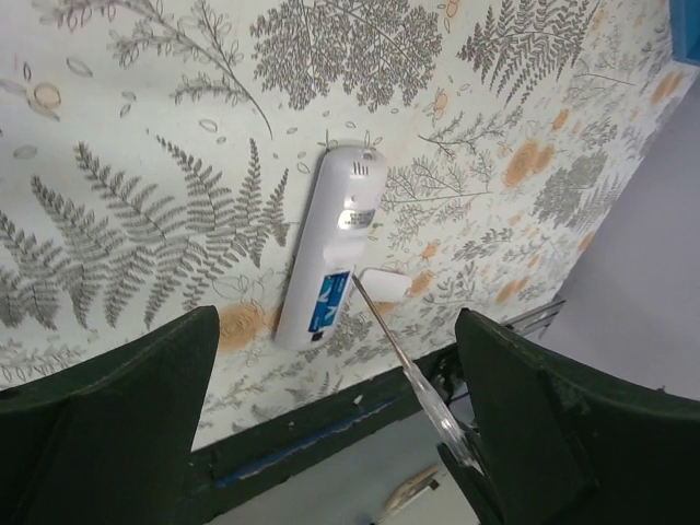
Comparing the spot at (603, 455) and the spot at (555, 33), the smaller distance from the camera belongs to the spot at (603, 455).
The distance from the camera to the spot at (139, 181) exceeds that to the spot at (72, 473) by 109mm.
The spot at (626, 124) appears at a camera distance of 499mm.
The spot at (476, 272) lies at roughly 460mm from the camera.
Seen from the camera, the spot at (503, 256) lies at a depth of 485mm.
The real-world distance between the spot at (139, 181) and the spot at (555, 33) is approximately 302mm.
